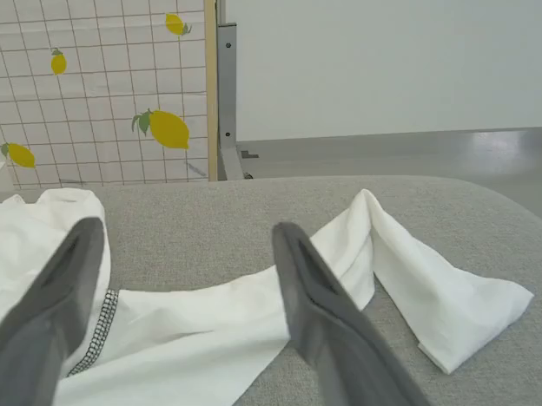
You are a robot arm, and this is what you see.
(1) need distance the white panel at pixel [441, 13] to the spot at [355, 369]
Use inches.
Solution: 42.4 inches.
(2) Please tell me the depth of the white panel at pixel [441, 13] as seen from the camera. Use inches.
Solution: 39.4 inches.
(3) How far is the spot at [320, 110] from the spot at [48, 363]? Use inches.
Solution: 41.7 inches.
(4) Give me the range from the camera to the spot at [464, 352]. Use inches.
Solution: 10.7 inches.
